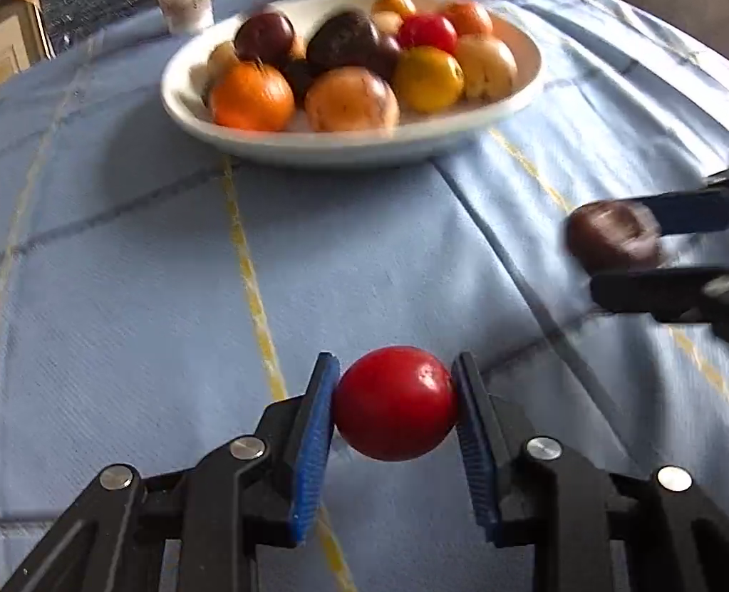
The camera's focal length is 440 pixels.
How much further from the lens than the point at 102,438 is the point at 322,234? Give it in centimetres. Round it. 5 cm.
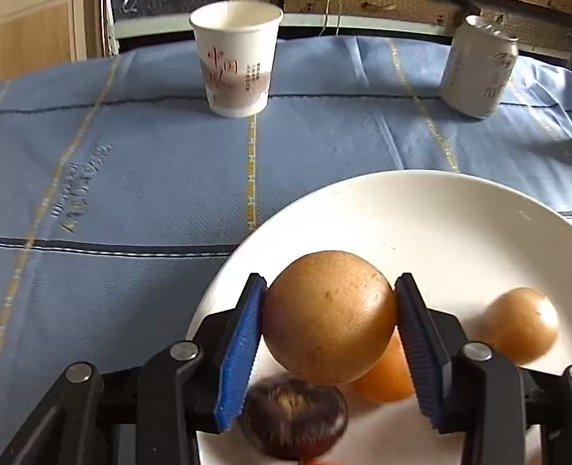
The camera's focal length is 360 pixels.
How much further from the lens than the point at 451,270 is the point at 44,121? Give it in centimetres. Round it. 9 cm.
